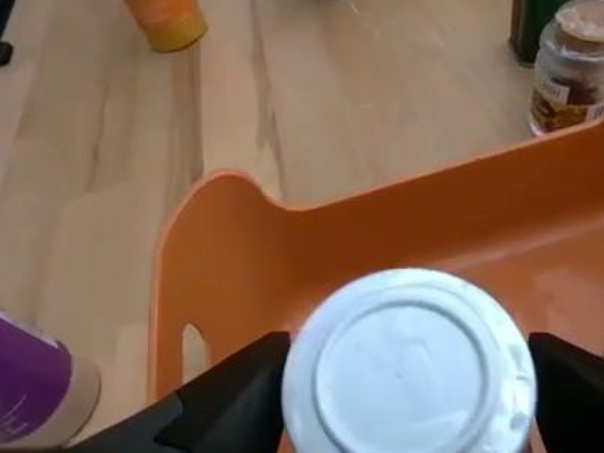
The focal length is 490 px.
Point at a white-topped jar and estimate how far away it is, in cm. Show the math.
Position in the image: (408, 391)
Edge pixels: (281, 395), (536, 395)
Span in pixels = 536 - 281 = 255 px
Real span ~ 4.2 cm
Distance from the camera = focal length * real span / span in pixels = 490 * 4.2 / 255 = 8.1 cm
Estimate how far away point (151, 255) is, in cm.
25.6
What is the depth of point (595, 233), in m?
0.211
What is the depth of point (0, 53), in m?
0.399
